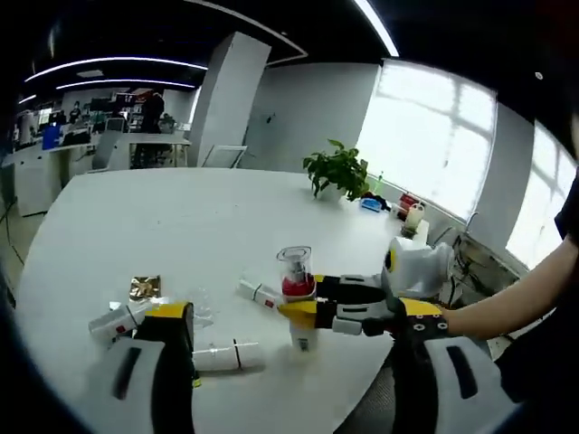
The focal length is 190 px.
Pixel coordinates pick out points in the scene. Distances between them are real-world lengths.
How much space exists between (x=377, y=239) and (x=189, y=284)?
73.2 centimetres

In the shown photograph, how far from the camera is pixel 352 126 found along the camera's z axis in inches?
93.87

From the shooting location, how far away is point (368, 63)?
6.615 feet

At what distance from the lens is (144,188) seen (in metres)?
0.581

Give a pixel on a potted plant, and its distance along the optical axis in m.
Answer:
(339, 170), 0.940 m

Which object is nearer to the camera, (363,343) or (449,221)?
(363,343)

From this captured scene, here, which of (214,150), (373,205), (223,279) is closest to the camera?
(223,279)

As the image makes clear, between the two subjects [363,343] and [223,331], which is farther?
[363,343]

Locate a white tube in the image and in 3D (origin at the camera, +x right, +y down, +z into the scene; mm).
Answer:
(226, 354), at (-85, 176, 185)

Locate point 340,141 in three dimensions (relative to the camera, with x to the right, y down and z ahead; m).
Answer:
(0.669, -1.072, 2.531)

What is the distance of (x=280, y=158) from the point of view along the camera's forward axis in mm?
3243

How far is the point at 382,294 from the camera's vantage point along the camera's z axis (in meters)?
0.208

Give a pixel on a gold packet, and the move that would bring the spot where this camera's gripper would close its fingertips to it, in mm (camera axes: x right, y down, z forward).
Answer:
(145, 287), offset (-263, 77, 123)

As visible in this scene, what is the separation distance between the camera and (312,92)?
267.3cm

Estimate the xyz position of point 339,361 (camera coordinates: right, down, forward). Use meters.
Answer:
(0.075, 0.235, 0.239)

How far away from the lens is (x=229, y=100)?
2393 mm

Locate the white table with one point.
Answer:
(181, 226)

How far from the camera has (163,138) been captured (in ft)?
6.663

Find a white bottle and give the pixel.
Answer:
(113, 321)

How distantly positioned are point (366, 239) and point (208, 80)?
312.6 cm

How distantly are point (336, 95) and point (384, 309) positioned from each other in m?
3.036

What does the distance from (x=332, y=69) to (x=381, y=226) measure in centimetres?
284.1
